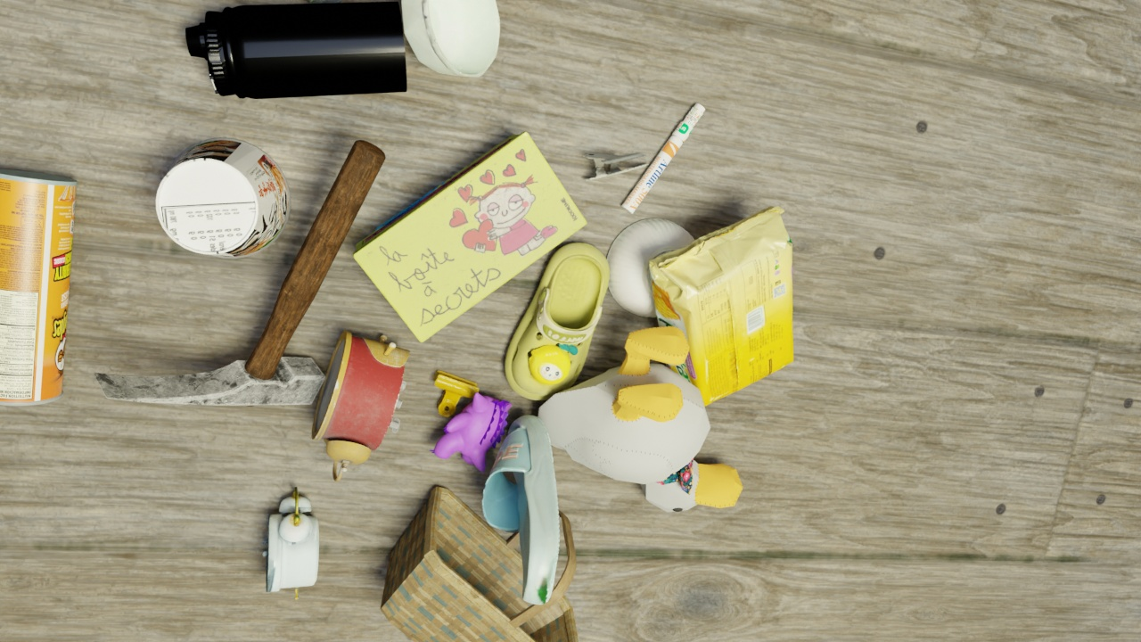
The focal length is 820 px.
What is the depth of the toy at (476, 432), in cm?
92.6
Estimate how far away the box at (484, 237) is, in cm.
87.5
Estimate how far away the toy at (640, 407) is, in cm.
93.5
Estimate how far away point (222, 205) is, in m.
0.728
